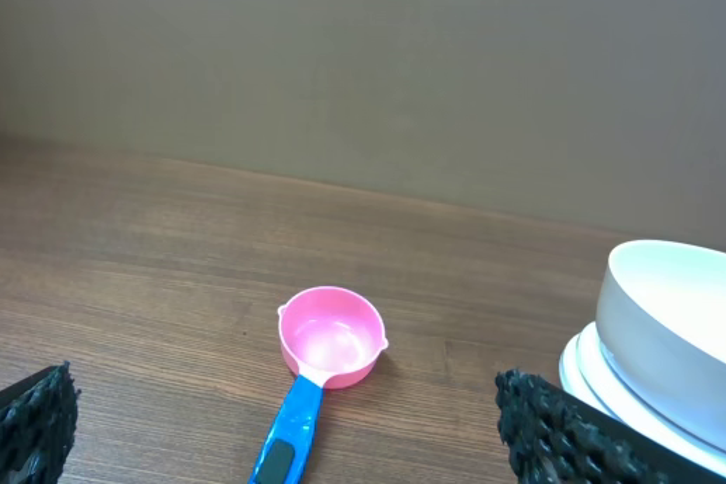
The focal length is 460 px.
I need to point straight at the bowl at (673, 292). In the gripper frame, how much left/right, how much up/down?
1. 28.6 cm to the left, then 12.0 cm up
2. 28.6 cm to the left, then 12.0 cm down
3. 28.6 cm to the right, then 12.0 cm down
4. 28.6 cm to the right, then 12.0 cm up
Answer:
3. 28.6 cm to the right, then 12.0 cm down
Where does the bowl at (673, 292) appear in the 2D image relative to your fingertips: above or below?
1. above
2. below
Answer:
1. above
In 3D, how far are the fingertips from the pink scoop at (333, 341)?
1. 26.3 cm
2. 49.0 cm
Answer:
1. 26.3 cm
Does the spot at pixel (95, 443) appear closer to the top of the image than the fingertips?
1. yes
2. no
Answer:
2. no
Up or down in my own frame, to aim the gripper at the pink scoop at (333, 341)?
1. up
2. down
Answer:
2. down
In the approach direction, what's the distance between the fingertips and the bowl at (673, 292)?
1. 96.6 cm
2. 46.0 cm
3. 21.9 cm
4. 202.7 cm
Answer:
3. 21.9 cm
